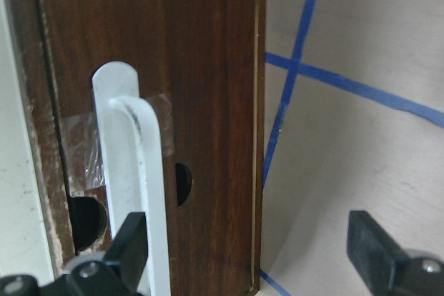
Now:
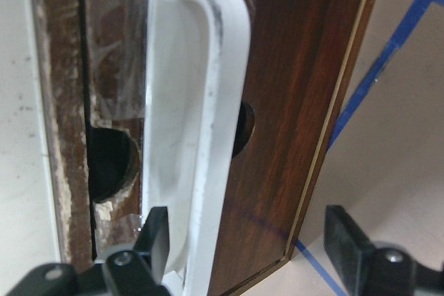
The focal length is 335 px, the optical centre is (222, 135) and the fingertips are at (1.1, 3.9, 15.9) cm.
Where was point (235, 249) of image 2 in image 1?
[202, 282]
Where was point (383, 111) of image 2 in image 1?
[290, 151]
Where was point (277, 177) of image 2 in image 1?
[223, 216]
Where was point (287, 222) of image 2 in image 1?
[245, 254]
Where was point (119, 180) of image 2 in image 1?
[94, 233]
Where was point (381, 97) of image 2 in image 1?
[286, 142]
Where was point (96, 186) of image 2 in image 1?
[78, 239]
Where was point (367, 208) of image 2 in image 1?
[301, 228]
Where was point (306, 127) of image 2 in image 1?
[238, 173]
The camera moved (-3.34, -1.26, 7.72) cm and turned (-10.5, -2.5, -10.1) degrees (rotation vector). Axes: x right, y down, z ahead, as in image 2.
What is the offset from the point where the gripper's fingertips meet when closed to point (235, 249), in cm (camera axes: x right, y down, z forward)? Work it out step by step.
Match in image 1: (202, 282)
Lens distortion: small
Without the rotation = (202, 282) rotated by (10.5, 2.5, 10.1) degrees = (199, 209)
Shift in y = 209 − 249 = -40 px
Pixels from centre = 209 − 135 = 74 px
Depth = (focal length × move down − pixels from centre × move ahead) ÷ shift = (335 × (-1.26) − 74 × 7.72) ÷ (-40) = (-422.1 − 571.28) ÷ (-40) = -993.38 ÷ (-40) = 24.8 cm
Right of the camera = (x − centre x) × depth ÷ focal length = (235 − 222) × 24.8 ÷ 335 = 1.0 cm
Down from the camera = (y − centre y) × depth ÷ focal length = (249 − 135) × 24.8 ÷ 335 = 8.4 cm
From the fingertips = (right, down, depth) − fingertips = (1.0, 8.4, 24.8) − (1.1, 3.9, 15.9) = (-0.1, 4.5, 8.9) cm
Would closing now pinch that exact spot? no
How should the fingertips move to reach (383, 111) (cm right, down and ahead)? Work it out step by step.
Match in image 1: (290, 151)
Lens distortion: small
Without the rotation = (290, 151) rotated by (10.5, 2.5, 10.1) degrees = (307, 103)
Shift in x = 307 − 383 = -76 px
Pixels from centre = 307 − 222 = 85 px
Depth = (focal length × move right − pixels from centre × move ahead) ÷ shift = (335 × (-3.34) − 85 × 7.72) ÷ (-76) = (-1118.9 − 656.2) ÷ (-76) = -1775.1 ÷ (-76) = 23.4 cm
Right of the camera = (x − centre x) × depth ÷ focal length = (383 − 222) × 23.4 ÷ 335 = 11.2 cm
Down from the camera = (y − centre y) × depth ÷ focal length = (111 − 135) × 23.4 ÷ 335 = -1.7 cm
From the fingertips = (right, down, depth) − fingertips = (11.2, -1.7, 23.4) − (1.1, 3.9, 15.9) = (10.1, -5.6, 7.5) cm
Would closing now pinch that exact spot? no
